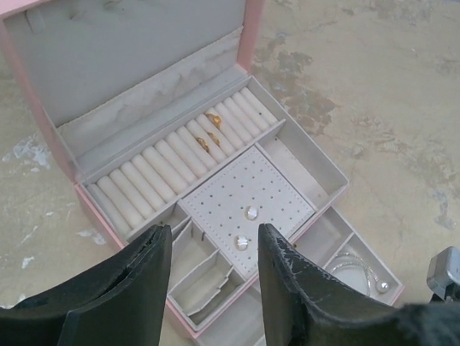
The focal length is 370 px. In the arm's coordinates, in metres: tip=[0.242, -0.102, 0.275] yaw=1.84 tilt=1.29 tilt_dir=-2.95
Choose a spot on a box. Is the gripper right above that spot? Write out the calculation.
Box: at (183, 151)
Spot straight below the gripper: (158, 302)
Error right in the picture ≈ 0.008 m
Error up in the picture ≈ 0.140 m
Picture right, in the arm's axes = (cos(yaw), sin(yaw)) = (cos(1.84), sin(1.84)) = (-0.266, 0.964)
Picture up, in the arm's axes = (-sin(yaw), cos(yaw)) = (-0.964, -0.266)
Move = error right × picture right + error up × picture up = 0.008 × (-0.266, 0.964) + 0.140 × (-0.964, -0.266) = (-0.137, -0.030) m
New position = tip + move = (0.242, -0.102) + (-0.137, -0.030) = (0.105, -0.132) m
Length of the move = √((-0.137)² + (-0.030)²) = 0.140 m
Lined up (within 0.02 m)? 0.140 ≥ 0.02, so no
